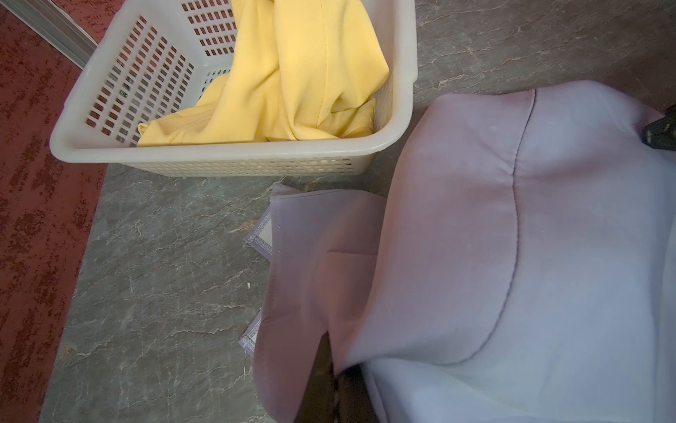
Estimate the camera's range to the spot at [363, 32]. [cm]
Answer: About 18 cm from the camera.
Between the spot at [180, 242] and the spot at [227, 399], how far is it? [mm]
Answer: Just about 173 mm.
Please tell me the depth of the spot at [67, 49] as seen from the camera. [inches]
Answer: 15 in.
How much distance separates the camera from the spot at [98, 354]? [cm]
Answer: Looks like 27 cm.
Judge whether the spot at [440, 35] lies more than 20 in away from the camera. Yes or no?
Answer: no
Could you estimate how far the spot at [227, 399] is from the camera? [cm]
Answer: I'd say 23 cm.
